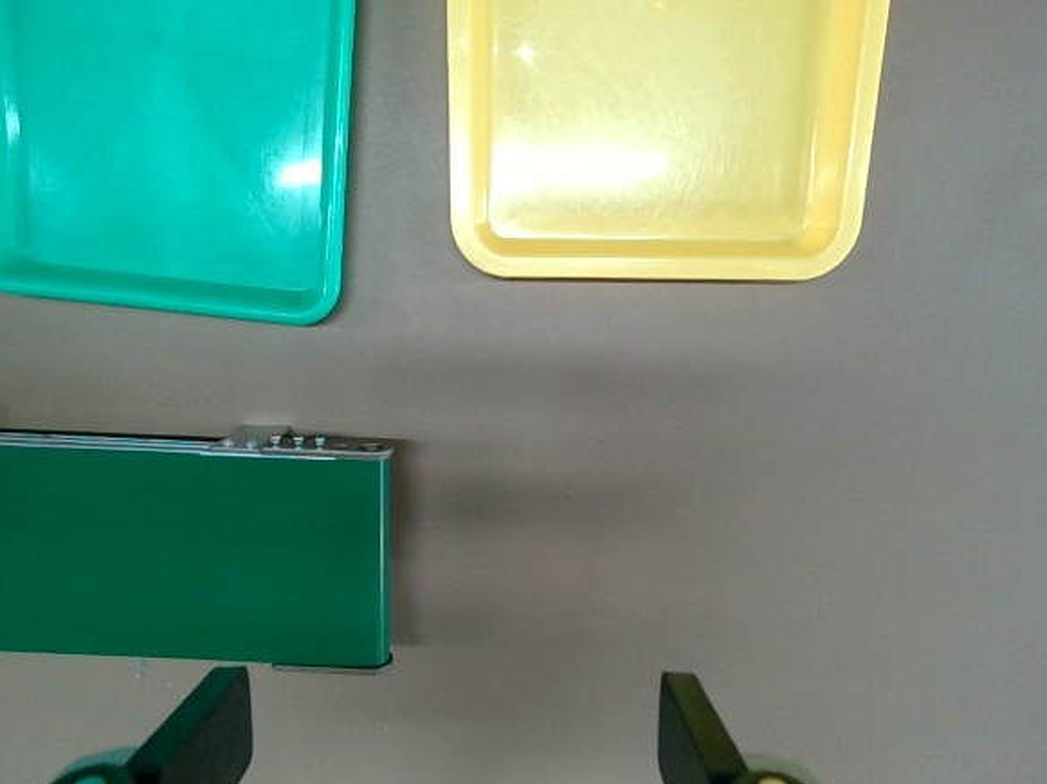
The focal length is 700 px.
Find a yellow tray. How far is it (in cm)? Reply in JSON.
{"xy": [656, 136], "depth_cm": 45.8}
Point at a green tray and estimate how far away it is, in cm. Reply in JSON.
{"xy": [152, 154], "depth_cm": 46.5}
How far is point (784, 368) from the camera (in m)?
0.496
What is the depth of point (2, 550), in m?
0.459
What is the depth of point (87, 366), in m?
0.501
